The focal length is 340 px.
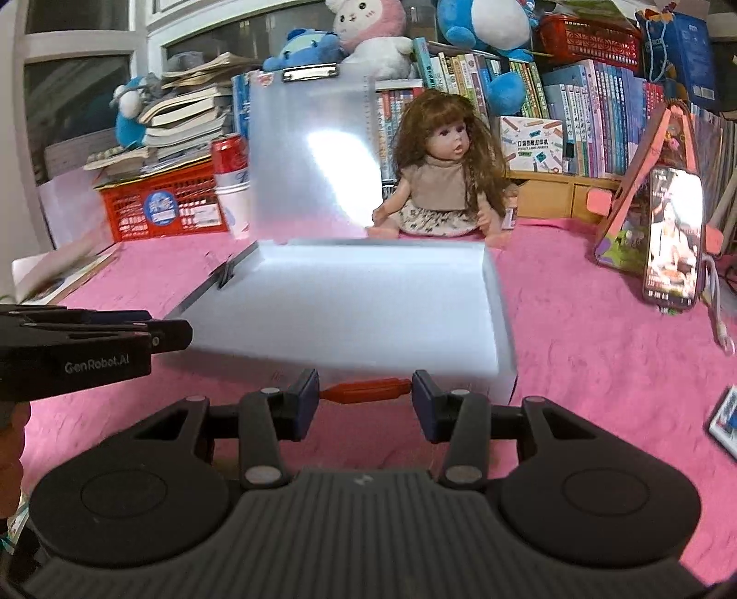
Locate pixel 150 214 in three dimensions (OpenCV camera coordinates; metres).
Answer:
(-0.483, -0.177, 0.655)

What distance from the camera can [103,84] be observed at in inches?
22.89

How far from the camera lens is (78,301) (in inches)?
16.62

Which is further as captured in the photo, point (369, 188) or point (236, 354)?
point (369, 188)

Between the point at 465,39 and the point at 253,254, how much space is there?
20.66 inches

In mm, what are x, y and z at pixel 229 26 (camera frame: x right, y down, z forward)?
(-357, -705, 649)

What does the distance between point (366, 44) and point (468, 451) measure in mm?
710

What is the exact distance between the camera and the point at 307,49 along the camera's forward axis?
532mm

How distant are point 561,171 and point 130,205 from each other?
0.92m

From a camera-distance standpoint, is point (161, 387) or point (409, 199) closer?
point (161, 387)

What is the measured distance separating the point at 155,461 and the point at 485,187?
0.52 m

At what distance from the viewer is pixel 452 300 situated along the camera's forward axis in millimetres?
349

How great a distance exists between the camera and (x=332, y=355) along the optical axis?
28.9 centimetres

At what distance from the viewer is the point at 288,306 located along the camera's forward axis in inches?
14.11

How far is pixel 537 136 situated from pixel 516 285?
1.054ft

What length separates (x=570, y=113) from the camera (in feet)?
1.56

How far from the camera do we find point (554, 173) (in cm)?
52.5

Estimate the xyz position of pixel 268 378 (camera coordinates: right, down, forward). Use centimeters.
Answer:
(-7.2, 6.4, 24.6)

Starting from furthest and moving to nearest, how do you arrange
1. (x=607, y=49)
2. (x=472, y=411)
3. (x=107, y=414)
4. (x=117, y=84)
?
(x=117, y=84)
(x=607, y=49)
(x=107, y=414)
(x=472, y=411)

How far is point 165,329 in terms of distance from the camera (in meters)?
0.16

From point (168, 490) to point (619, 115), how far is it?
775 mm

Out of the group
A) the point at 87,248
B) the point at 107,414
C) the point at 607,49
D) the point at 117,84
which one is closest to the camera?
the point at 107,414

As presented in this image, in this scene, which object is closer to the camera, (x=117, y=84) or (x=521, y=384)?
(x=521, y=384)
